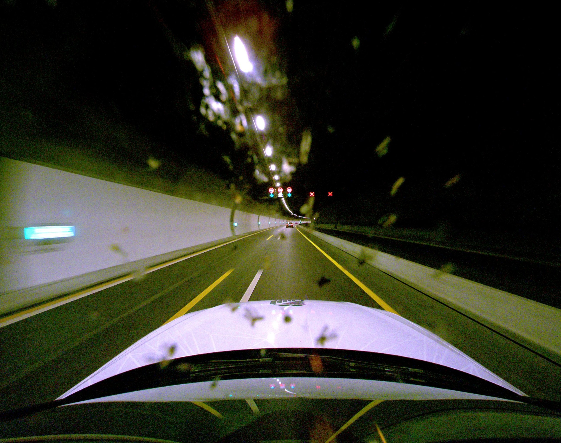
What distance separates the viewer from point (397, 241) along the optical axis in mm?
14914

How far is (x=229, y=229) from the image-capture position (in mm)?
22940

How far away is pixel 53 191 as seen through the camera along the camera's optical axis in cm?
576

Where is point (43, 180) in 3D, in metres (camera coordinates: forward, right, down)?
(5.49, -6.30, -1.03)

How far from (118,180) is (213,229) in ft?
35.1

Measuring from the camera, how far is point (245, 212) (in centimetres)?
3089

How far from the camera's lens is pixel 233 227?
80.5ft

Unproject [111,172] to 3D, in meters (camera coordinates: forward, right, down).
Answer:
(7.35, -6.05, -1.64)

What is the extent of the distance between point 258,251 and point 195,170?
6.08 m

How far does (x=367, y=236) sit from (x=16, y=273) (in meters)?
20.2

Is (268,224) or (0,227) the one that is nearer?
(0,227)

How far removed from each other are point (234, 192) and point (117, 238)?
13.8 meters

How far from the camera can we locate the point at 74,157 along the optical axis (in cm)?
602

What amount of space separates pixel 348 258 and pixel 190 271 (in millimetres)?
5824

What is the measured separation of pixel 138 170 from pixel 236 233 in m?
17.3

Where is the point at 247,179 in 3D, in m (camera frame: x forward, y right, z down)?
(21.36, -3.78, -4.12)

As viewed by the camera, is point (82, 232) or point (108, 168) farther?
point (108, 168)

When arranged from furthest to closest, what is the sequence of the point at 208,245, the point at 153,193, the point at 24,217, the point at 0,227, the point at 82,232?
the point at 208,245
the point at 153,193
the point at 82,232
the point at 24,217
the point at 0,227

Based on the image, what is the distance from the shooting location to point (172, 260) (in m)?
8.68

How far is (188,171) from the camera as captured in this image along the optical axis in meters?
11.8

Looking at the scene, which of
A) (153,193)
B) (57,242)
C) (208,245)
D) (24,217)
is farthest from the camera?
(208,245)

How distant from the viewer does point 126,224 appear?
850 cm

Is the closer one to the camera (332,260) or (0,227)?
(0,227)
